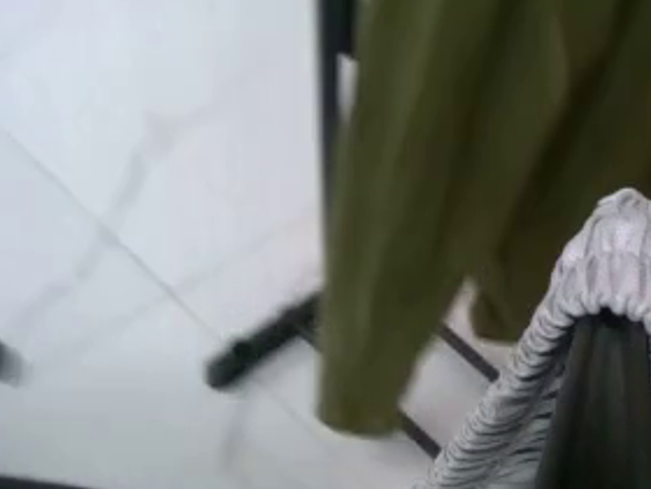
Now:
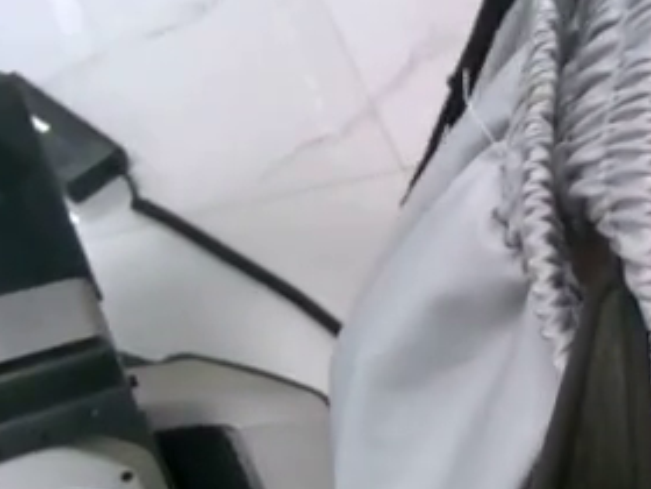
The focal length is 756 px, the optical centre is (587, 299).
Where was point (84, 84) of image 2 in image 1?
out of view
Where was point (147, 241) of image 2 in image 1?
out of view
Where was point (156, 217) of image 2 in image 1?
out of view
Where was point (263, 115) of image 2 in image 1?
out of view
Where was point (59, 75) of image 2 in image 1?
out of view
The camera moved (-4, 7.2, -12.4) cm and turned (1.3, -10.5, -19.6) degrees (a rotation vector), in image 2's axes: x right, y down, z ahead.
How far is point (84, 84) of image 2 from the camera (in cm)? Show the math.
Same point in image 1: out of view, so can't triangulate
Depth: about 111.0 cm
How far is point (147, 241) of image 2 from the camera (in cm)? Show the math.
Same point in image 1: out of view, so can't triangulate
Depth: about 103.8 cm
